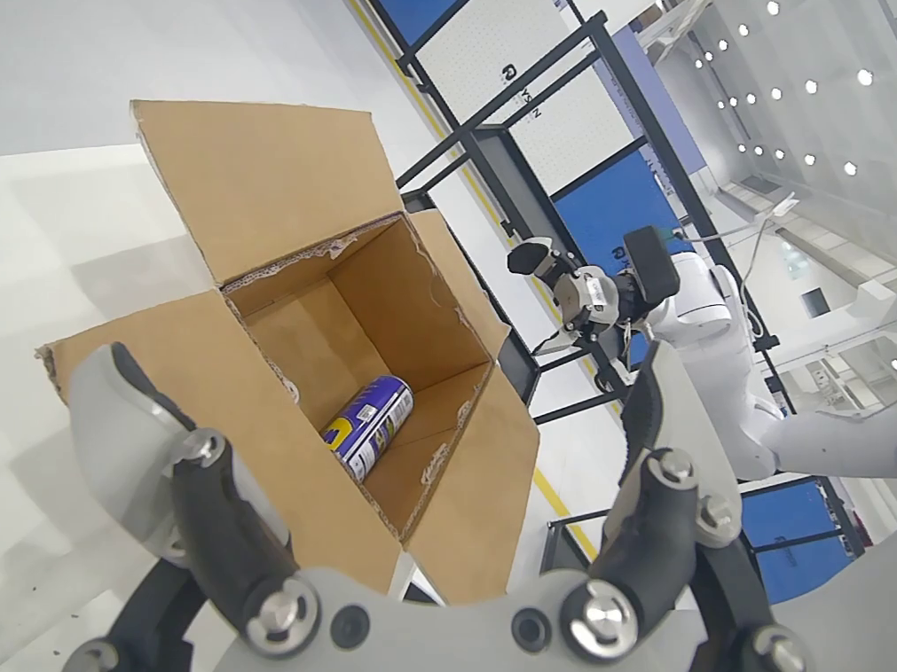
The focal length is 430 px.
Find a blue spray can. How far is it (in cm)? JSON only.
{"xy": [368, 425], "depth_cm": 46.2}
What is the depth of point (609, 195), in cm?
289.7
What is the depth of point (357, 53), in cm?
258.1
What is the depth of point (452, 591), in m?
0.326
